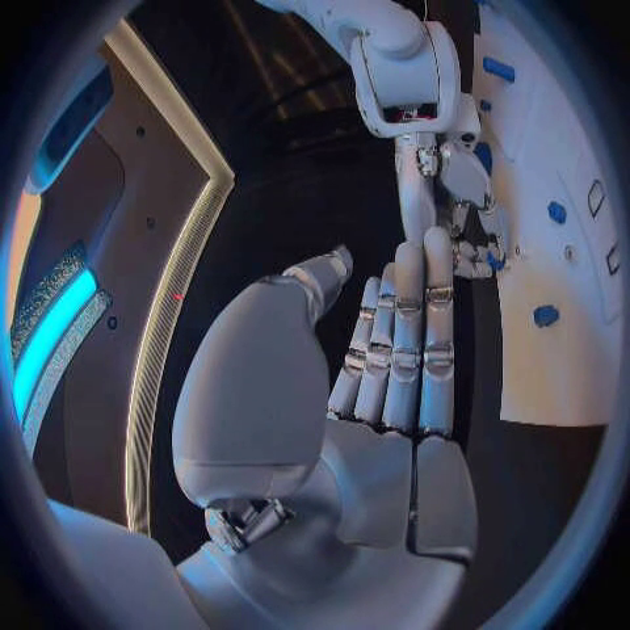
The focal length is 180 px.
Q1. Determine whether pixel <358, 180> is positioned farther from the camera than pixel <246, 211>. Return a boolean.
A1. False

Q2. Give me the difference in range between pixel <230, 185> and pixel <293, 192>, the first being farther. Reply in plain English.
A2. Depth difference is 47.1 centimeters.

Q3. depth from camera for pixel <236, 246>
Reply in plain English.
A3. About 108.9 centimeters from the camera.

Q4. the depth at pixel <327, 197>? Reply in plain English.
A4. It's about 87.3 centimeters away.

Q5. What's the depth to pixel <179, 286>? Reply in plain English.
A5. Close to 120.0 centimeters.

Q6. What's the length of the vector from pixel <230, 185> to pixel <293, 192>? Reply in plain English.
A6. Estimated: 96.5 centimeters.

